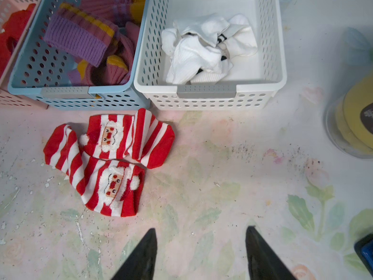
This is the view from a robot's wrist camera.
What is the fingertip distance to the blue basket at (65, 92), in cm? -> 27.5
